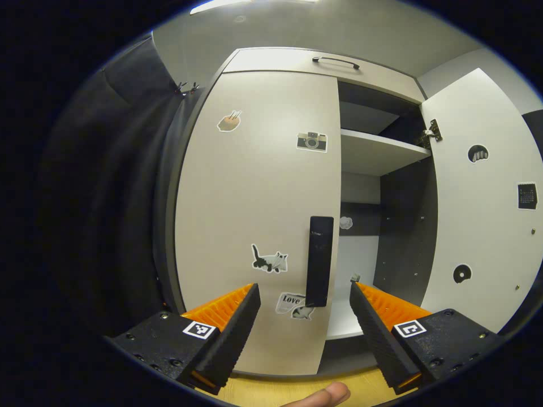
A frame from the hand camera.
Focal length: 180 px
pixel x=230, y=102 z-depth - 0.274 meters
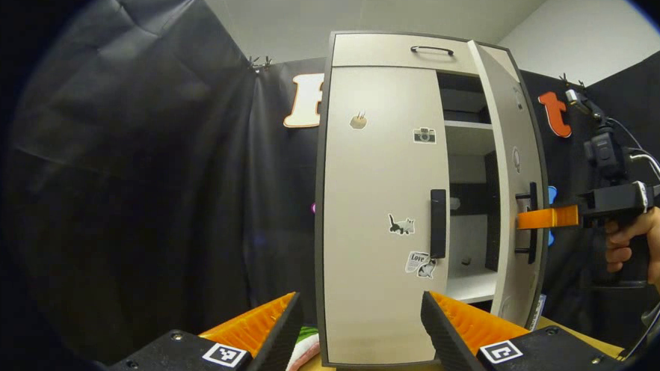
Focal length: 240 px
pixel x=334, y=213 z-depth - 0.452 meters
